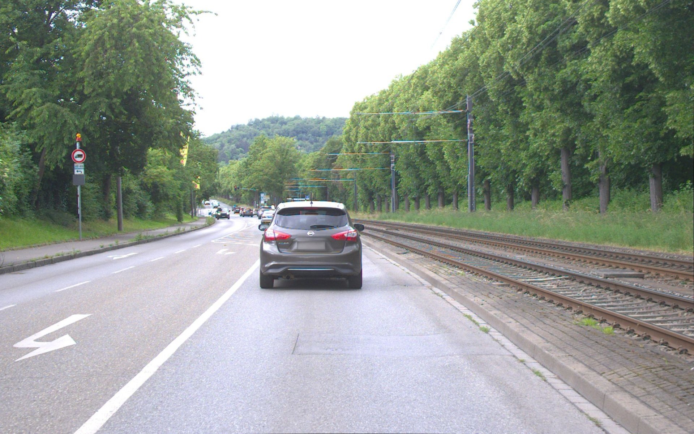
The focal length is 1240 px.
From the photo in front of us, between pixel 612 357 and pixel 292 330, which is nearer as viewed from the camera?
pixel 612 357

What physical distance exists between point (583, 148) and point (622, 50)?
17807 mm

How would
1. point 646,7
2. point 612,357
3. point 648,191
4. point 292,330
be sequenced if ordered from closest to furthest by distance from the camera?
point 612,357 → point 292,330 → point 646,7 → point 648,191

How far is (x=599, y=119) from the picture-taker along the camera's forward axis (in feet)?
187

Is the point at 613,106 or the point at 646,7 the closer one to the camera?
the point at 646,7

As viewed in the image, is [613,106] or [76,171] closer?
[613,106]

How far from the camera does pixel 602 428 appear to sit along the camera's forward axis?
27.3 feet

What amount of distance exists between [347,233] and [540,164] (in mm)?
50285

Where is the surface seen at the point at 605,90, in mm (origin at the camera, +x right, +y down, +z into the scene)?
(10334, -4791, 49076)

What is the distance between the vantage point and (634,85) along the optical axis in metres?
47.5

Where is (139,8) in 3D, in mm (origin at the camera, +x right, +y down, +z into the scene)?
(-9401, -9286, 56811)

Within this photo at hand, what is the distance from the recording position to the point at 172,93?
201 feet

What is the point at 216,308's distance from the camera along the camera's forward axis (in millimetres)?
17263

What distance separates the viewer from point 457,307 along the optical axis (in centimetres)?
1759

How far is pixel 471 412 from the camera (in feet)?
29.6

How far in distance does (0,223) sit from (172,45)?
17385 mm

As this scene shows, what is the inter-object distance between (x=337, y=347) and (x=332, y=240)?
764 centimetres

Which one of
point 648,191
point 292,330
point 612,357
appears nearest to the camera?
point 612,357

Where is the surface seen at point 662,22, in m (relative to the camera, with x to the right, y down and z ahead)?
(10.33, -6.13, 40.32)

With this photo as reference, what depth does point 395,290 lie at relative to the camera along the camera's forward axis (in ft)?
69.0

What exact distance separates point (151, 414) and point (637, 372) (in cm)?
374

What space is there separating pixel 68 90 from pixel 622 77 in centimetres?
2522

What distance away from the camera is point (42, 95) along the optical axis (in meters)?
55.5
